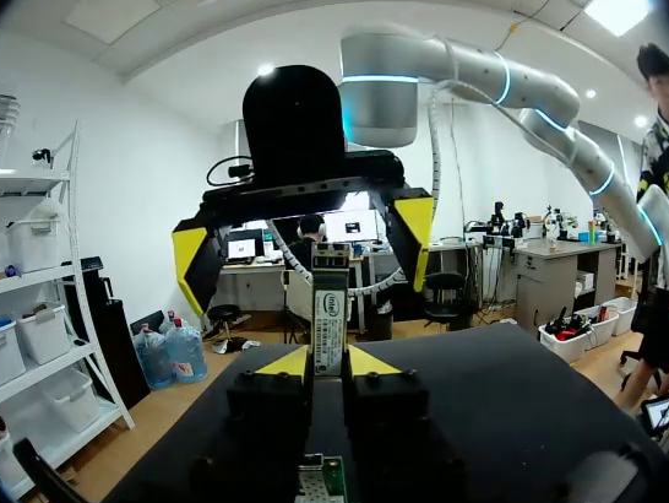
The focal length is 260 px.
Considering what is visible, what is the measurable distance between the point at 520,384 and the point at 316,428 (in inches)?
13.15

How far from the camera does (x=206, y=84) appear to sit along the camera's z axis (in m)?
1.859

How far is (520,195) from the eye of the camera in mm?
2484

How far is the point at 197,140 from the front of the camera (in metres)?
2.594

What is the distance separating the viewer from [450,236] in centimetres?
271.9

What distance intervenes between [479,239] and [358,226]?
4.229 ft

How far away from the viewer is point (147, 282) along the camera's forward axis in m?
1.820

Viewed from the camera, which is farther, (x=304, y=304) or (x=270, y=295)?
(x=270, y=295)

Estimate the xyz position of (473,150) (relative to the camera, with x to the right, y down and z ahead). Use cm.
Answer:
(166.6, -119.9, 258.6)

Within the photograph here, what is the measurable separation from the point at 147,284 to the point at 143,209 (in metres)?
0.668

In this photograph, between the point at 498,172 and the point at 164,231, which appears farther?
the point at 498,172

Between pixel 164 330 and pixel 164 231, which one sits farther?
pixel 164 231

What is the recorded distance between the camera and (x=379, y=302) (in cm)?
233.8

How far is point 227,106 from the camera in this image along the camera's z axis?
2448mm

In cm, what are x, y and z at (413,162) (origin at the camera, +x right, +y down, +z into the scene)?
(90.8, -101.3, 273.2)

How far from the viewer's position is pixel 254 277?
10.257 feet

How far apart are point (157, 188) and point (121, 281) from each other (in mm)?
964

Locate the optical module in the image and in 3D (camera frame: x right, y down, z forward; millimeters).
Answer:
(327, 307), at (-3, 21, 97)
